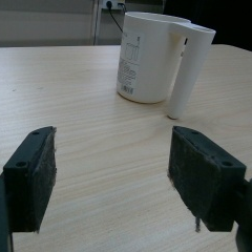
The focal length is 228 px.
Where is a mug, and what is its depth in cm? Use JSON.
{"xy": [153, 58], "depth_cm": 24.4}
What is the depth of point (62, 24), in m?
1.44
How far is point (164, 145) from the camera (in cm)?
21.0
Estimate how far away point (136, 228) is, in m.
0.14
